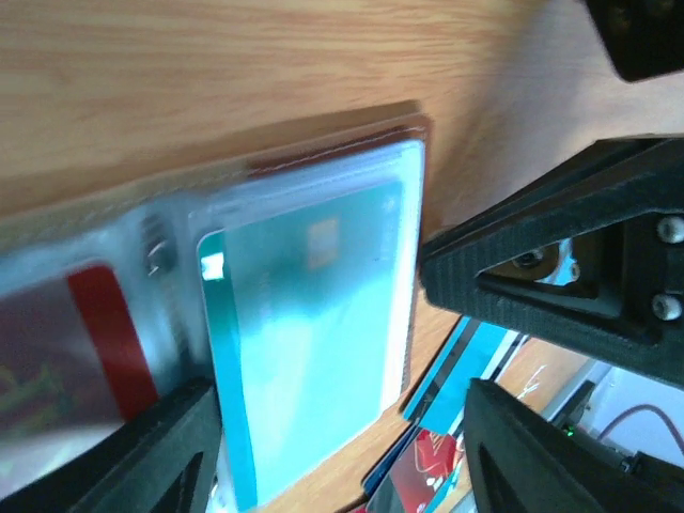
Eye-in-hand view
Is the spot at x=472, y=144 at a shallower depth than the spot at x=369, y=259? No.
Estimate depth: the spot at x=167, y=233. (in centimetres) Roughly 8.0 cm.
what depth is the spot at x=346, y=93 at
(in centimetres) Roughly 9.6 cm.
What distance is the spot at x=326, y=202 from the camera at (centimetres)? Roughly 10.2 cm.
Looking at this photo, what's the depth of the spot at x=118, y=354 (centimetres)? Roughly 8.3 cm.
Can you tell how far the spot at x=137, y=320 is from the camera (centimetres)? Roughly 8.3 cm.
Estimate the real-world distance between the spot at x=118, y=354 and the spot at x=137, y=320. (in centimetres) Roughly 0.8 cm.
